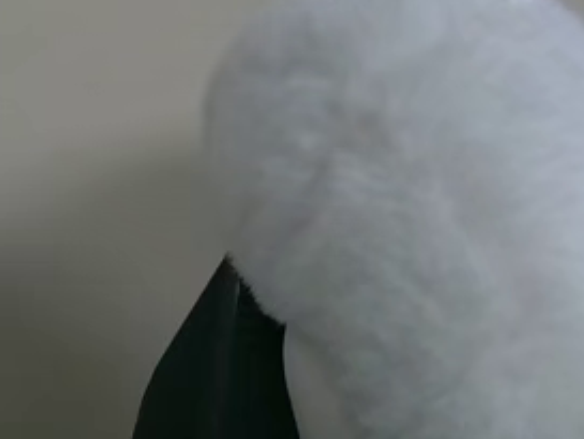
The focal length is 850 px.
the surface at [409, 180] range from camera: 6.5cm
camera range to the surface at [561, 202]: 6.5cm
the surface at [401, 292] z distance from camera: 6.4cm
the surface at [452, 191] depth value: 6.5cm
the surface at [559, 249] camera depth: 6.4cm
the surface at [409, 180] distance from the surface at [561, 202]: 1.2cm
camera depth of the surface at [574, 322]: 6.3cm
